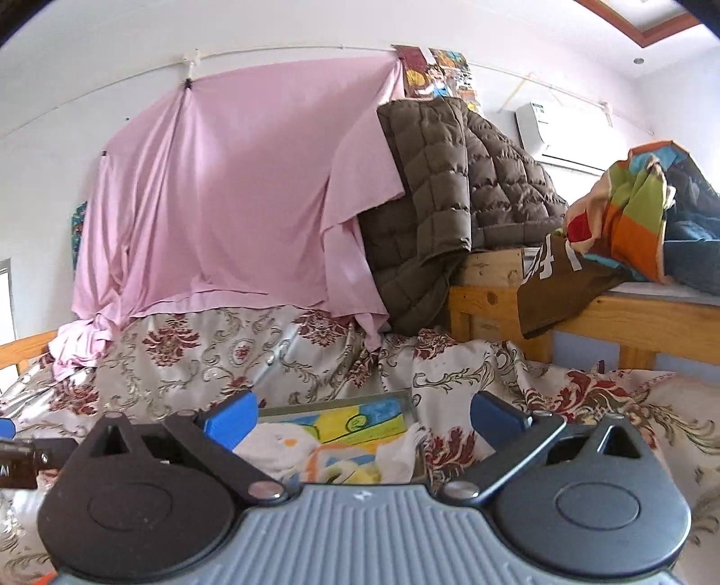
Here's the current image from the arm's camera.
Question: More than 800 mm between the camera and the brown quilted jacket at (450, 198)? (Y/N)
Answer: N.

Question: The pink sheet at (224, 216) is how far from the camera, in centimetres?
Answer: Estimated at 101.9 cm.

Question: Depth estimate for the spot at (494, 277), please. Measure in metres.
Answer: The spot at (494, 277) sits about 0.605 m away.

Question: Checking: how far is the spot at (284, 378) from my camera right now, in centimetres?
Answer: 61.9 cm from the camera.

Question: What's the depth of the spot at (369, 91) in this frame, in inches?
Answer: The spot at (369, 91) sits about 43.9 in away.

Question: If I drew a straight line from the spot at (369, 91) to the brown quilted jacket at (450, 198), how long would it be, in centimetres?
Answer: Looks like 81.5 cm.

